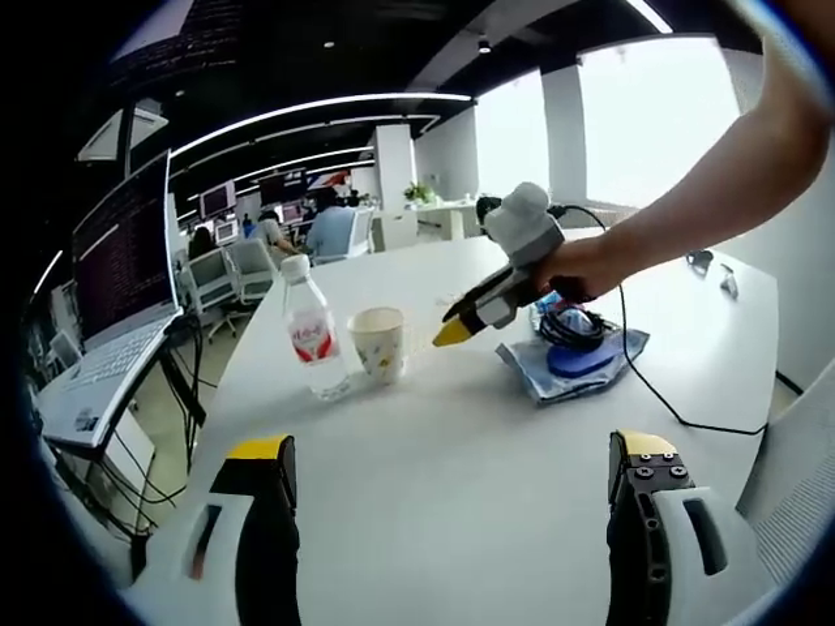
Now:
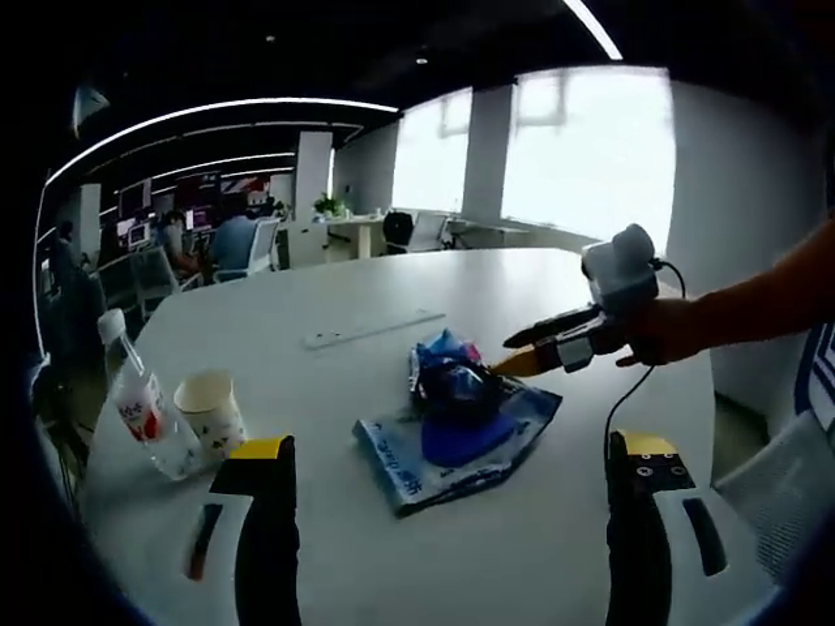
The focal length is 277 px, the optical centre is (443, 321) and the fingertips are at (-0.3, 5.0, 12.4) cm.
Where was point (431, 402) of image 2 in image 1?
[553, 334]
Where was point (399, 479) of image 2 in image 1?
[536, 382]
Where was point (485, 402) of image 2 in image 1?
[593, 336]
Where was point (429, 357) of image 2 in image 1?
[547, 305]
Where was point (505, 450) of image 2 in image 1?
[609, 368]
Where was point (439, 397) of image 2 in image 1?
[558, 330]
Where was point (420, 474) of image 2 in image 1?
[549, 380]
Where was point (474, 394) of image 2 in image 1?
[583, 330]
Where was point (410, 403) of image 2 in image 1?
[535, 335]
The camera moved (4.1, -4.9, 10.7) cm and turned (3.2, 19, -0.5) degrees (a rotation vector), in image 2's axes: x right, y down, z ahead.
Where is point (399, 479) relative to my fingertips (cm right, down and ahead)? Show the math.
In image 1: (536, 382)
Lens distortion: too large to triangulate
Estimated depth ~ 21.3 cm
Right of the camera ~ -3.9 cm
Down from the camera ~ 13.9 cm
From the fingertips = (right, down, depth) - fingertips = (-3.9, 13.9, 21.3) - (-0.3, 5.0, 12.4) = (-3.6, 8.9, 8.9) cm
Would closing now pinch that exact spot? no
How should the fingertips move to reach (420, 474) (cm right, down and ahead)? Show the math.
In image 1: (549, 380)
Lens distortion: too large to triangulate
Estimated depth ~ 22.6 cm
Right of the camera ~ -2.1 cm
Down from the camera ~ 14.0 cm
From the fingertips = (right, down, depth) - fingertips = (-2.1, 14.0, 22.6) - (-0.3, 5.0, 12.4) = (-1.8, 9.0, 10.2) cm
Would closing now pinch that exact spot? no
